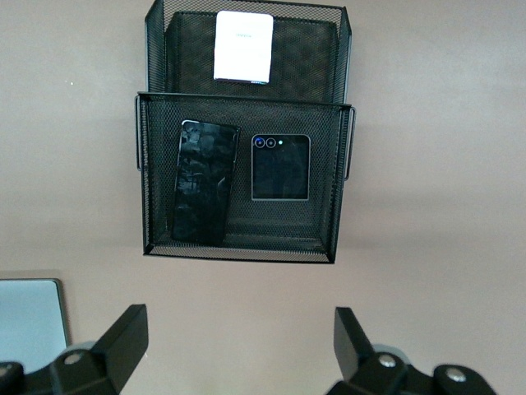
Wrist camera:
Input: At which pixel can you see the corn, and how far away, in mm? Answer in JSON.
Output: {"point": null, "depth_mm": null}
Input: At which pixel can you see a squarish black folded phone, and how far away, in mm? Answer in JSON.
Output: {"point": [280, 167], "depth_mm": 391}
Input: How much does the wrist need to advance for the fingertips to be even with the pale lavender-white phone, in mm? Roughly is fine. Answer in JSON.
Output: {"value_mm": 291}
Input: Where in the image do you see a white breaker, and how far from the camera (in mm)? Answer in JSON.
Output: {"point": null, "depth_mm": null}
